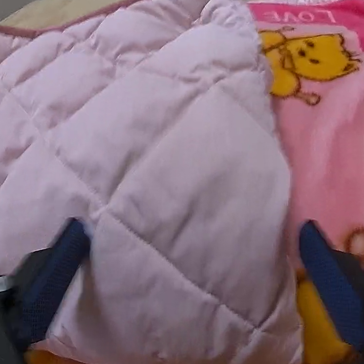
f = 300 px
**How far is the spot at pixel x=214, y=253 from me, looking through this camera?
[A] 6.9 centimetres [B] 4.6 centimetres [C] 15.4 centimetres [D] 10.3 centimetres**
[D] 10.3 centimetres

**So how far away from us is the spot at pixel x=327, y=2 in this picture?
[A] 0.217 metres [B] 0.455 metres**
[B] 0.455 metres

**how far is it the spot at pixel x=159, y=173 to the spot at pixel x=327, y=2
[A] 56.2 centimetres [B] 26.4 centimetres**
[A] 56.2 centimetres

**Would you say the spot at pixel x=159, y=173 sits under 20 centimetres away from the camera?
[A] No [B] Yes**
[B] Yes

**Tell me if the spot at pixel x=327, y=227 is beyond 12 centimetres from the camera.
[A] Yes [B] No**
[A] Yes

